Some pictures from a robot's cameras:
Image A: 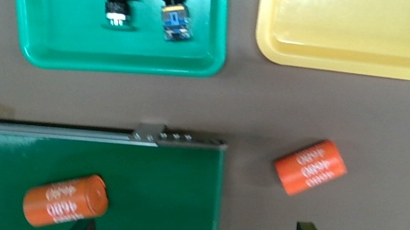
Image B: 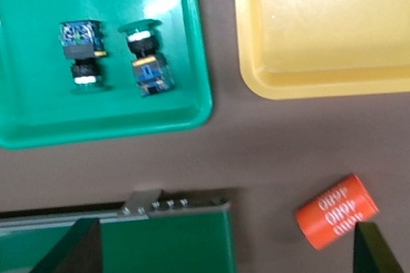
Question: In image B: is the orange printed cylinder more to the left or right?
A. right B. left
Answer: A. right

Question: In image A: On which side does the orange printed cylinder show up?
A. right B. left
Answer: A. right

